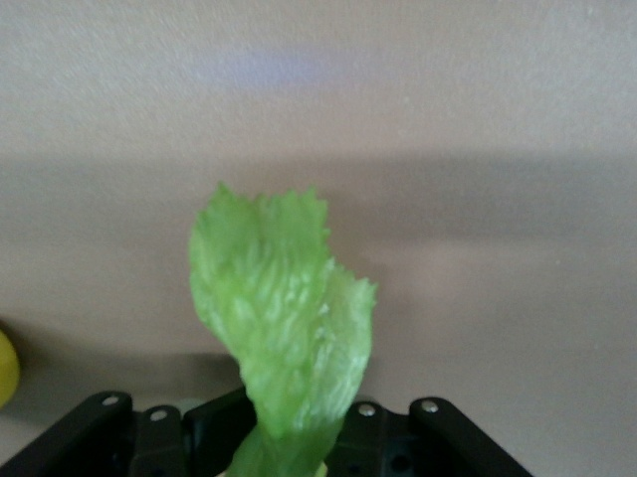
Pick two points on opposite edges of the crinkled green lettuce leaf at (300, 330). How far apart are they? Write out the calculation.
Physical span: about 4.9 cm
Edge pixels: (210, 330), (371, 330)
Apparent span = 371 - 210 = 161 px
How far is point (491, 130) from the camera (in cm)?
12.7
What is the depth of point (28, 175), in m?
0.132
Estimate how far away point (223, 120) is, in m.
0.127
